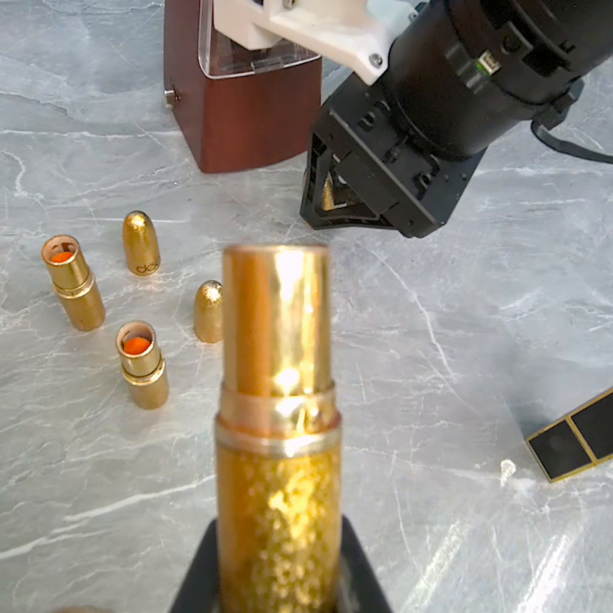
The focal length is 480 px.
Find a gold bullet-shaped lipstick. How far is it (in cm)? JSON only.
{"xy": [278, 432], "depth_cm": 6.5}
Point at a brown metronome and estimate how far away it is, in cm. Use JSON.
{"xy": [240, 95], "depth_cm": 29.6}
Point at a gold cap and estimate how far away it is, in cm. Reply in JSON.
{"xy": [140, 235], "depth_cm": 26.2}
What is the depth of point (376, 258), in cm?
30.9
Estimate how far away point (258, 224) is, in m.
0.314
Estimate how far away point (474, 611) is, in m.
0.213
